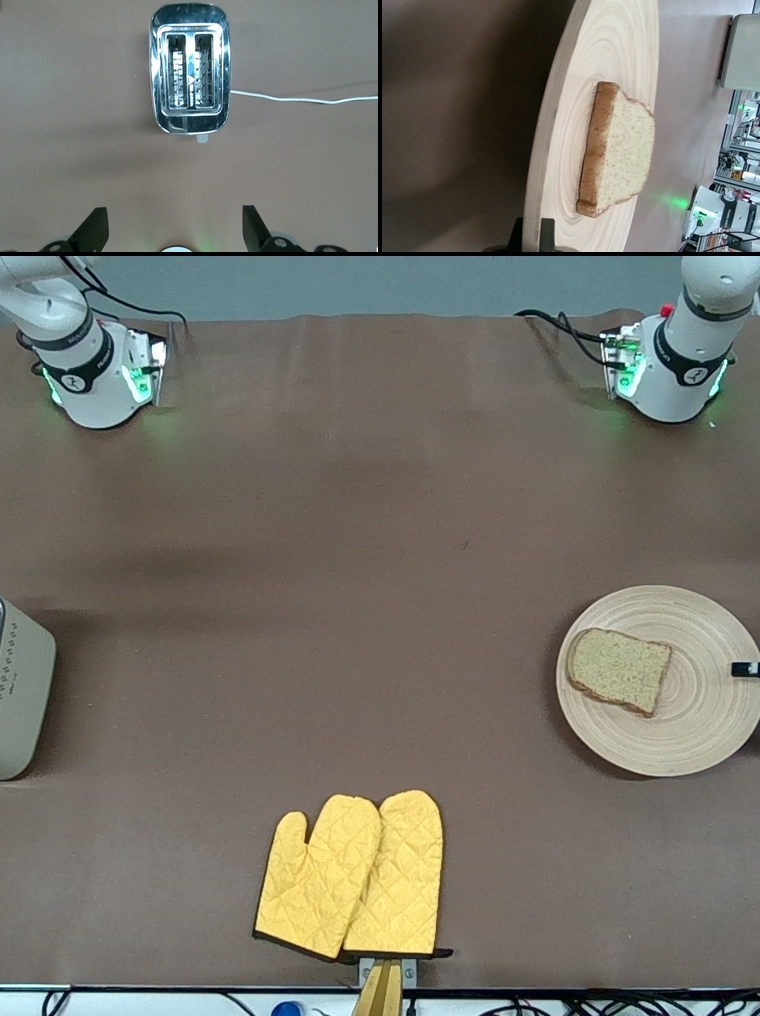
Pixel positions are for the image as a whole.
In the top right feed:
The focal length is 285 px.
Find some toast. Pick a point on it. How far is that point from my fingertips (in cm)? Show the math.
Where the fingertips would meet: pixel (534, 246), depth ≈ 16.4 cm
Toast: pixel (619, 150), depth ≈ 24.9 cm
Ahead = object depth − fingertip depth = 24.9 − 16.4 = 8.5 cm
Right of the fingertips ≈ 7.0 cm
Down from the fingertips ≈ -5.2 cm
Total distance = √(ahead² + right² + down²) = √(8.5² + 7.0² + (-5.2)²) = 12.2 cm
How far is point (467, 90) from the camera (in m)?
0.17
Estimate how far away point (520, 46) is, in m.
0.20
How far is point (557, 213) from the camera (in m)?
0.21
